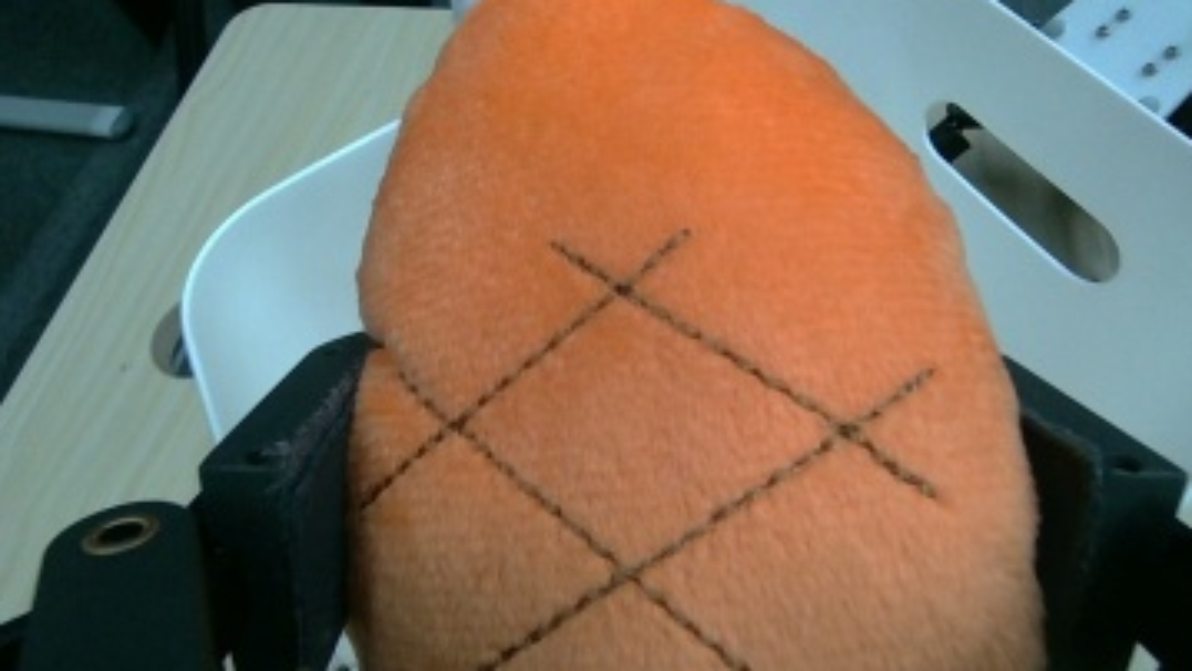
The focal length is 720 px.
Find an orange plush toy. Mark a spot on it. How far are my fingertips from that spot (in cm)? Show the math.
Where the fingertips would meet: pixel (645, 377), depth ≈ 11.4 cm
Orange plush toy: pixel (695, 489), depth ≈ 6.0 cm
Forward = object depth − fingertip depth = 6.0 − 11.4 = -5.4 cm
Right of the fingertips ≈ 0.0 cm
Down from the fingertips ≈ 0.6 cm
Total distance = √(forward² + right² + down²) = √((-5.4)² + 0.0² + 0.6²) = 5.4 cm
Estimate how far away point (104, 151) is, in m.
1.318
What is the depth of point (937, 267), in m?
0.068
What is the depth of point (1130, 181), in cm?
21.0
